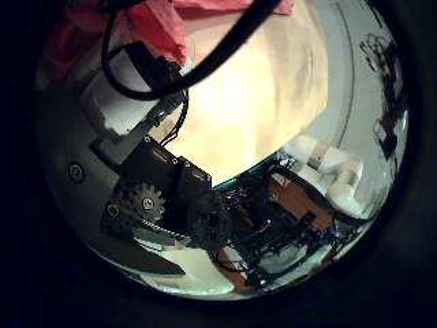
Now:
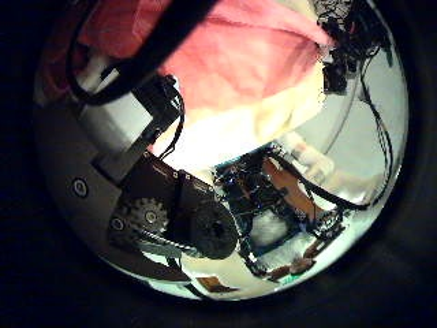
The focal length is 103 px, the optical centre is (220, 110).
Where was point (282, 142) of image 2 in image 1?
[291, 152]
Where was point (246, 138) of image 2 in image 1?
[241, 146]
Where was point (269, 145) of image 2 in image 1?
[276, 156]
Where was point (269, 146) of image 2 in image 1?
[276, 158]
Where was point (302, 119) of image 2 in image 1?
[310, 117]
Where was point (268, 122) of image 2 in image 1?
[273, 116]
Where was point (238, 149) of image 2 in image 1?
[229, 166]
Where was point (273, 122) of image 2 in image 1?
[280, 116]
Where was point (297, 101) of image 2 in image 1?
[304, 87]
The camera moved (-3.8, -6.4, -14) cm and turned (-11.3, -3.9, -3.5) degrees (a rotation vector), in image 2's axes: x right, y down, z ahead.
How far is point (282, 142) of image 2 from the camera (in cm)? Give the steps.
Same point in image 1: (291, 152)
Lens distortion: too large to triangulate
Depth ≈ 45.5 cm
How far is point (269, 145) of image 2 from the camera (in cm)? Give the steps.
Same point in image 1: (276, 156)
Lens distortion: too large to triangulate
Depth ≈ 51.4 cm
